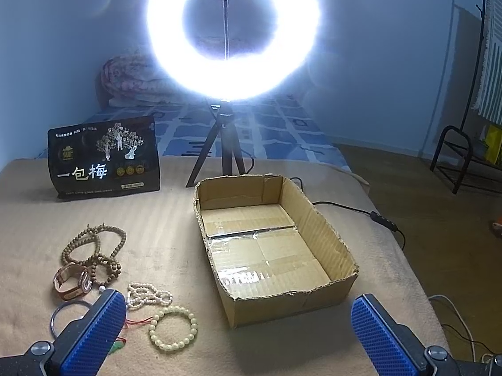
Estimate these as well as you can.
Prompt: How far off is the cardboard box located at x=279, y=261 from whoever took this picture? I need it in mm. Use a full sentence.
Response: Looking through the camera, the cardboard box located at x=279, y=261 is about 395 mm away.

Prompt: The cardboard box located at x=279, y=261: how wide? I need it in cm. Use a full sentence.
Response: Side to side, the width of the cardboard box located at x=279, y=261 is about 18.6 cm.

